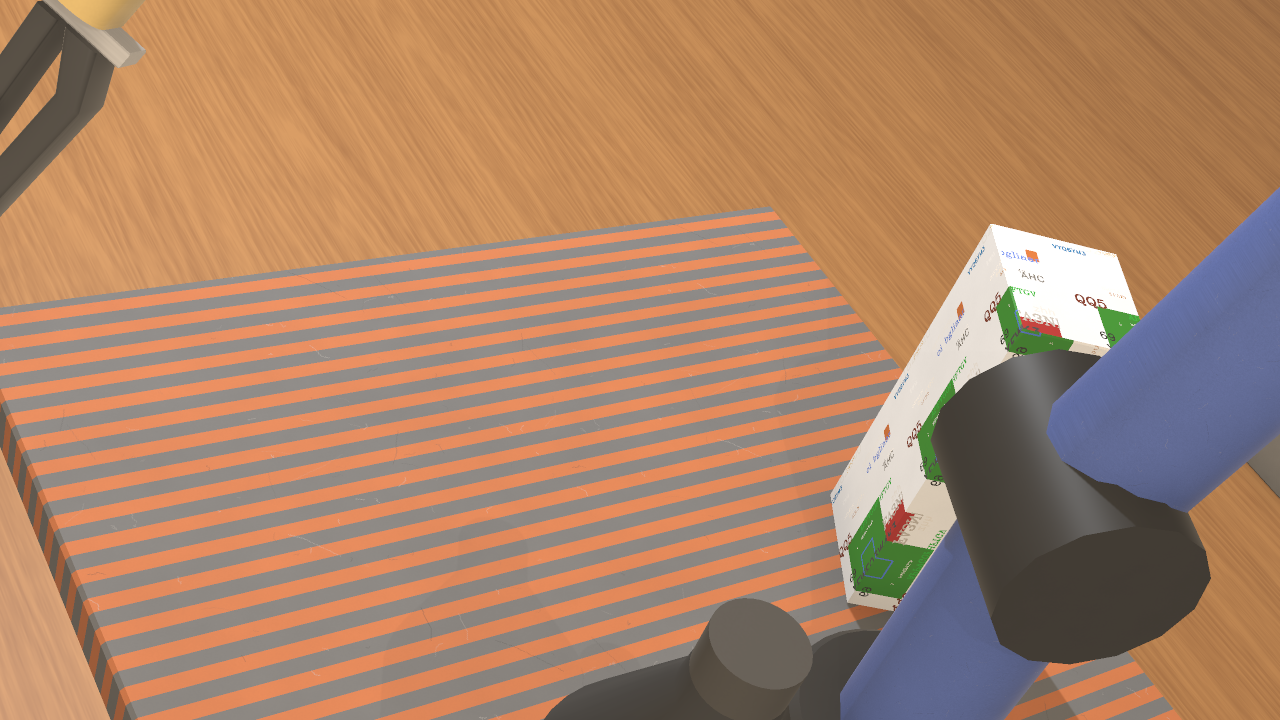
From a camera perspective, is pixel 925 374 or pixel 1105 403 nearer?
pixel 1105 403

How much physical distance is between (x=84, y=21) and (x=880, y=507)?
20.77 inches

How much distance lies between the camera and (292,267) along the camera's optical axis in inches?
81.43

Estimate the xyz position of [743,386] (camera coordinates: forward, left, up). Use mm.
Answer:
(1031, -61, -16)

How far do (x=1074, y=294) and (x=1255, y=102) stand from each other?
8.490ft

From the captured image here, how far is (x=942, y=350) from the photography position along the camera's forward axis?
879mm

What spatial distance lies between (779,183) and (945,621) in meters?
1.809

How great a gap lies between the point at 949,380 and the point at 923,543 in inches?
3.63

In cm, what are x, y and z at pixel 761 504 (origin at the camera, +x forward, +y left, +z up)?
(96.5, -6.7, -8.0)

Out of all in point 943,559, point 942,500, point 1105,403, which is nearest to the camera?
point 1105,403

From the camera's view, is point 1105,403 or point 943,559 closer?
point 1105,403

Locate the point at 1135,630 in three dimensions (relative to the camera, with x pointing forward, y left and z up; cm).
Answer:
(71.8, -20.4, -11.1)

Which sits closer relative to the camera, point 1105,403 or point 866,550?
point 1105,403

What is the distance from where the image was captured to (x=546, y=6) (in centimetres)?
266.3

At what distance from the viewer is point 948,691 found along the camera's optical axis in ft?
2.520

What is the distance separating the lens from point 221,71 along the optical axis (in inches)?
90.26

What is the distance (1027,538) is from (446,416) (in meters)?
0.363

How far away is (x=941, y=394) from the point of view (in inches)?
34.20

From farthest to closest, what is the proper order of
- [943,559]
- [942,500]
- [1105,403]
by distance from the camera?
1. [942,500]
2. [943,559]
3. [1105,403]

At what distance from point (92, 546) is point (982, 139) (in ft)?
7.194

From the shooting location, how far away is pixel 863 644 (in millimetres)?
865

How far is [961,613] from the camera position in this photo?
74.5cm

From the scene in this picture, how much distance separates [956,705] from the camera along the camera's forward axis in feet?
2.533
